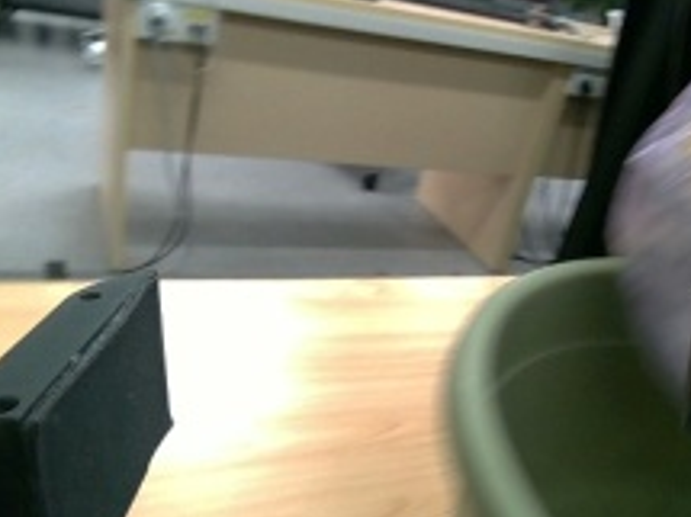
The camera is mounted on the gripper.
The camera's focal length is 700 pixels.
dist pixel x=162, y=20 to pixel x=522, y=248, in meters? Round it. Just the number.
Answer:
1.3
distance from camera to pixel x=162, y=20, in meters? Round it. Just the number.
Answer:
1.6
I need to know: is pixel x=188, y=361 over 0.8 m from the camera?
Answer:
no
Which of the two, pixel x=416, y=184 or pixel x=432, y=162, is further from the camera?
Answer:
pixel x=416, y=184
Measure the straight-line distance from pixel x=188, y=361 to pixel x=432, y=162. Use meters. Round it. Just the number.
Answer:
1.6
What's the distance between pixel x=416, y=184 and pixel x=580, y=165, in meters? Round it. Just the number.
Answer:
0.7
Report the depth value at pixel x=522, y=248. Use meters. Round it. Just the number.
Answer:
2.3
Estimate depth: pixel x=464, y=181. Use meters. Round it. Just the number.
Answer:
2.4
